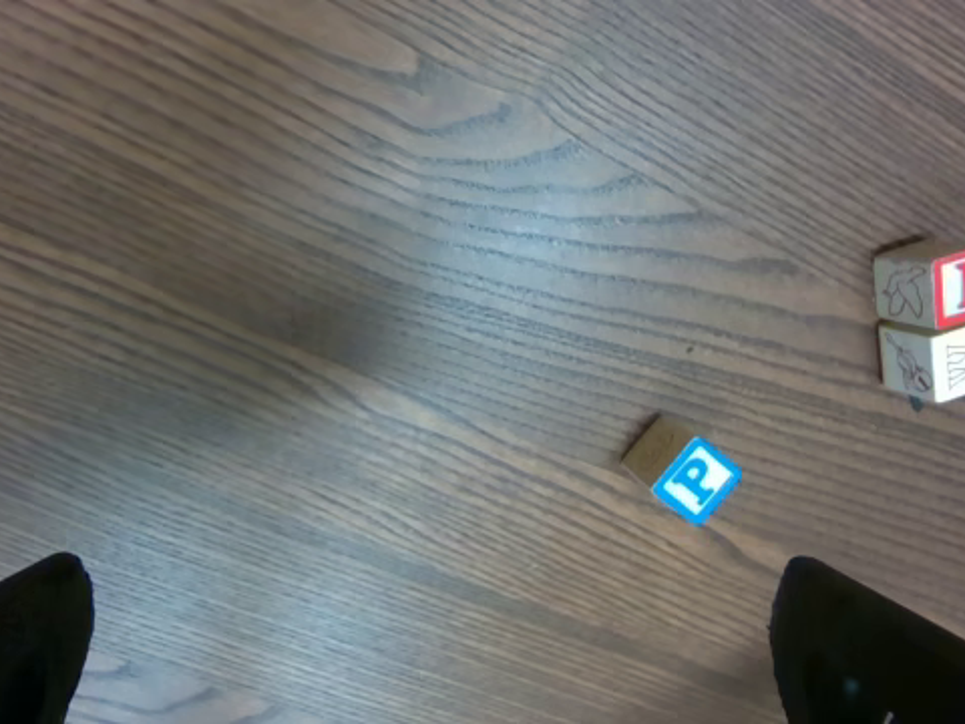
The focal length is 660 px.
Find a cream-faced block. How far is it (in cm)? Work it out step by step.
Location: (935, 363)
Edge pixels: (937, 333), (939, 402)
Size in pixels = sqrt((939 - 937)**2 + (402 - 333)**2) = 69 px
True size ~ 3.0 cm
Distance = focal length * true size / size in pixels = 660 * 3.0 / 69 = 28.7 cm
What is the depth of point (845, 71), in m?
0.27
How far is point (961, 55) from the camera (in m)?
0.28
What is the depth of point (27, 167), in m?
0.24
